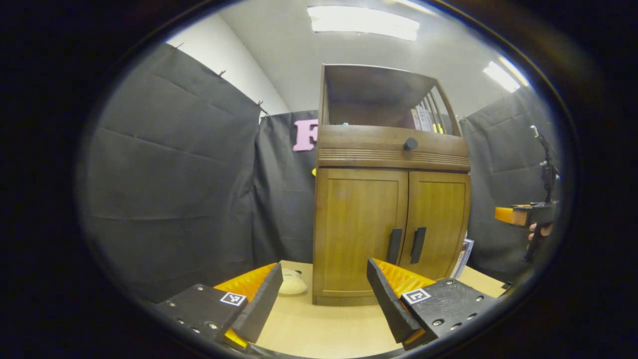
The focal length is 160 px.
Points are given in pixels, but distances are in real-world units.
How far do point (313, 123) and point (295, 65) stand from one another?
1.457 meters

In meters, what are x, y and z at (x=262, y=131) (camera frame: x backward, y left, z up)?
(-1.387, 0.536, 0.550)

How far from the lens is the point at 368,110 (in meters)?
0.872

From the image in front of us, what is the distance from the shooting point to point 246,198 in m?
1.160

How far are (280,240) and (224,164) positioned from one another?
781 millimetres

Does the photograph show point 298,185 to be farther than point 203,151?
Yes

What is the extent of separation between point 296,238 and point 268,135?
104.6 centimetres

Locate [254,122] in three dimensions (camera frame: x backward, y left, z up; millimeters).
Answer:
(-1351, 617, 653)

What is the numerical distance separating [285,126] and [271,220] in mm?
950

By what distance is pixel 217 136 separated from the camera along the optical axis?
96.0cm

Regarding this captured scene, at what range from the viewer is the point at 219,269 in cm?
78.5

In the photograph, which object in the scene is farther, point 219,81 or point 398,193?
point 219,81

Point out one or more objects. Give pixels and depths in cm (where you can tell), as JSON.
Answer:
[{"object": "shoe cabinet", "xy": [391, 219], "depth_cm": 43.3}, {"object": "pale table", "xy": [319, 324]}]

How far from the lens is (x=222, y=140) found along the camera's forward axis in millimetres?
1003

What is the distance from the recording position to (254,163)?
1.302 meters

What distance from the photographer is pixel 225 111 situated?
1016 millimetres

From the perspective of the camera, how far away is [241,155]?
3.863 feet

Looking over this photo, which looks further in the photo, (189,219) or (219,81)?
(219,81)
